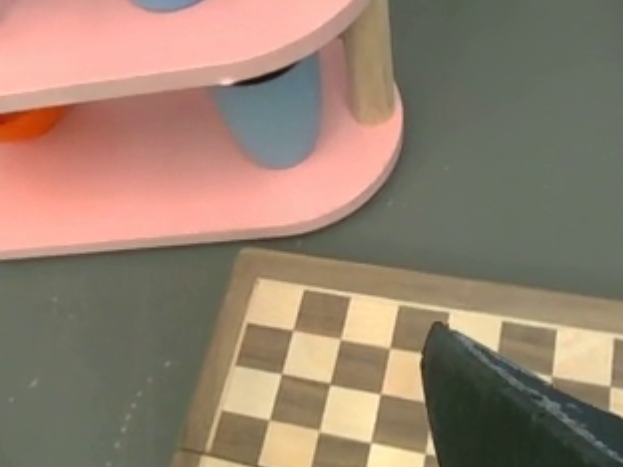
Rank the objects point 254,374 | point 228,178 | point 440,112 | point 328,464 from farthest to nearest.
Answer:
point 440,112 → point 228,178 → point 254,374 → point 328,464

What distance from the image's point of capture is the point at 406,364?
18.92 inches

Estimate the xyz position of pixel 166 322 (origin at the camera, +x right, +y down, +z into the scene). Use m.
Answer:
(-0.102, 0.062, 0.543)

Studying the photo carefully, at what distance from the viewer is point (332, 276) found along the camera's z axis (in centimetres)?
51.8

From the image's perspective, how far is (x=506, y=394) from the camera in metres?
0.11

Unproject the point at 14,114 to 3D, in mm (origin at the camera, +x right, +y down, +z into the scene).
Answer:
(-224, -90, 570)

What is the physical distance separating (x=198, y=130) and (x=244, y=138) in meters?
0.08

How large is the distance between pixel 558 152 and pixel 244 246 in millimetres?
229

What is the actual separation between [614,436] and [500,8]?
59.6 cm

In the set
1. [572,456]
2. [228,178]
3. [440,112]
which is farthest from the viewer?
[440,112]

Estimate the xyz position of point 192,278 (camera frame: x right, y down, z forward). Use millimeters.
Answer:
(-86, 32, 558)

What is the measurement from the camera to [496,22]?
64.0 centimetres

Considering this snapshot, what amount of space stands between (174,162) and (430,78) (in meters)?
0.21

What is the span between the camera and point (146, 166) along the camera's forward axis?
1.904 feet

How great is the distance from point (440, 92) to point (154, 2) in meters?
0.27

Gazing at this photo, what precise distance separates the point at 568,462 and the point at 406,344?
0.40m

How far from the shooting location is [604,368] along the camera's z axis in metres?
0.47

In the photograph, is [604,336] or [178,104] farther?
[178,104]

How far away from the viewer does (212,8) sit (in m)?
0.41

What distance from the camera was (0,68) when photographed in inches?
16.44

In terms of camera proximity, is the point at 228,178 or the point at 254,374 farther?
the point at 228,178

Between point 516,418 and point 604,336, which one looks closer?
point 516,418

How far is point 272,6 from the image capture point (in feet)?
1.34
